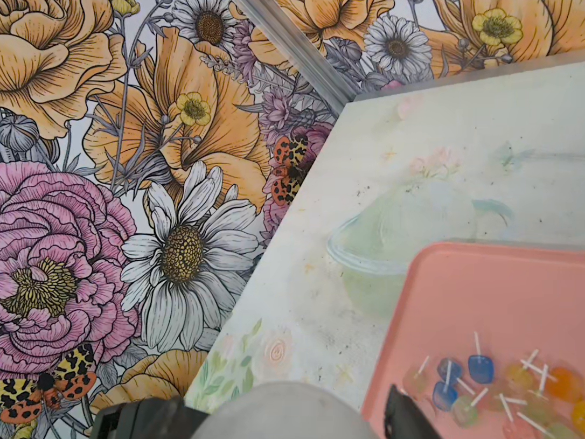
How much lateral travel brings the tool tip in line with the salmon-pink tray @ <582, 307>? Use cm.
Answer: 24.4 cm right
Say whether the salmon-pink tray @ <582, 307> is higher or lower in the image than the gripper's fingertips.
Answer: higher
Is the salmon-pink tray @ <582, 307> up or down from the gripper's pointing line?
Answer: down
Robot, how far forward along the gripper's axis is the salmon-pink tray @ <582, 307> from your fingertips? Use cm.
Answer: 17.5 cm
